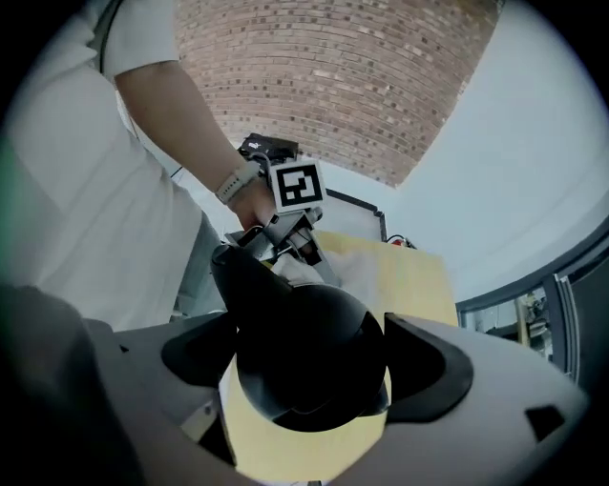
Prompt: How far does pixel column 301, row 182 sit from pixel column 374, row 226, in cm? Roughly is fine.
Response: Estimated: 145 centimeters.

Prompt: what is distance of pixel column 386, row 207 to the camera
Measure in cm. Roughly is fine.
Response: Its depth is about 140 centimeters.

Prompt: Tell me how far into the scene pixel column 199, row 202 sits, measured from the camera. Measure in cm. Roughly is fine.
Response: Looks like 127 centimeters.

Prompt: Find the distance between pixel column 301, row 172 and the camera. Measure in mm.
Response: Depth: 169 millimeters.

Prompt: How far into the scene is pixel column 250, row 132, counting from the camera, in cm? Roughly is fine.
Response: Its depth is about 117 centimeters.

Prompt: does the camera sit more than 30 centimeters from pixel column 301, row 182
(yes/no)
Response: no

